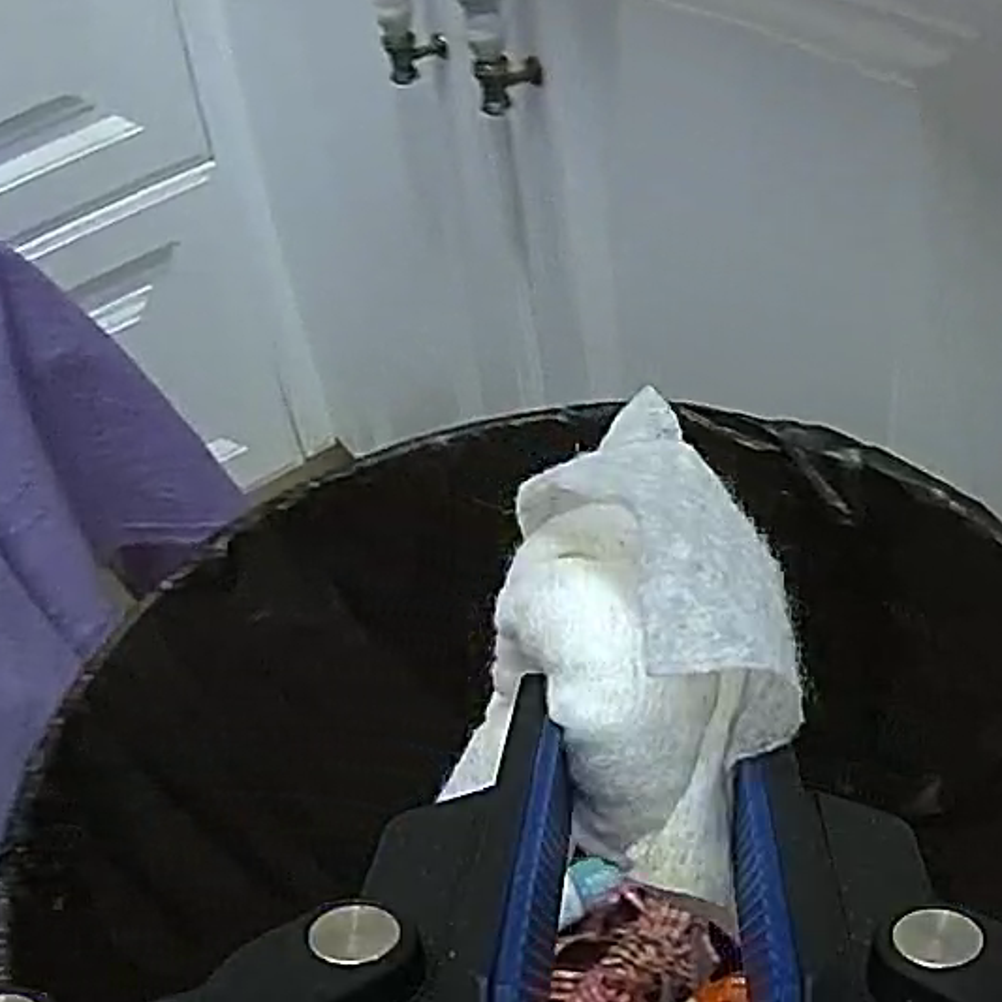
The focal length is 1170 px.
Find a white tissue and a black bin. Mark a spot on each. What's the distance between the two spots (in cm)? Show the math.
White tissue: at (643, 596), depth ≈ 11.3 cm
Black bin: at (215, 782), depth ≈ 30.1 cm
Offset across the image ≈ 14.8 cm
Depth offset = 30.1 − 11.3 = 18.8 cm
Straight-line distance = √(offset across the image² + depth offset²) = √(14.8² + 18.8²) = 23.9 cm
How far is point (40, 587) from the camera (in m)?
0.459
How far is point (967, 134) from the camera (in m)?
0.318
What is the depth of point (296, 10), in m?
0.662
